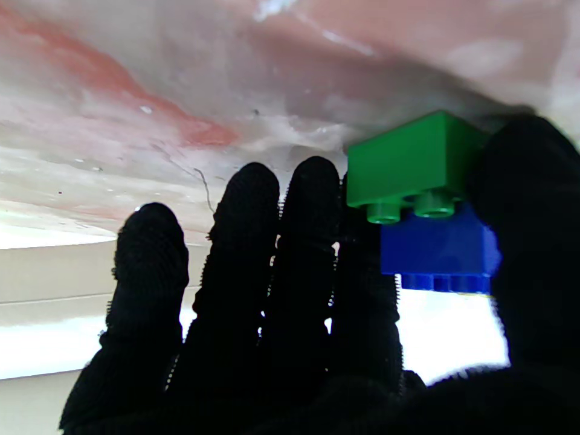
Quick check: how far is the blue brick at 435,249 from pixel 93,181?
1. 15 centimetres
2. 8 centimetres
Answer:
1. 15 centimetres
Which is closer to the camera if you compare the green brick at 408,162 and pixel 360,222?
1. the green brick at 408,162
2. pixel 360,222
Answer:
1. the green brick at 408,162
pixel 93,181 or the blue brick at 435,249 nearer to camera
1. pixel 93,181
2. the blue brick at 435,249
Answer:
2. the blue brick at 435,249
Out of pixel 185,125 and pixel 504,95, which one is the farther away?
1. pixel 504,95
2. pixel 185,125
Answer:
2. pixel 185,125
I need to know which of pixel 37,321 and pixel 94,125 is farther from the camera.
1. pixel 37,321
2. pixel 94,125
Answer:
1. pixel 37,321
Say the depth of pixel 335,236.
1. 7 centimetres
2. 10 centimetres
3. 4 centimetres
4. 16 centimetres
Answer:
2. 10 centimetres
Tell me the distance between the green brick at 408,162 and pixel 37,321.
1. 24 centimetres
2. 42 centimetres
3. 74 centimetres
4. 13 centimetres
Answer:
2. 42 centimetres
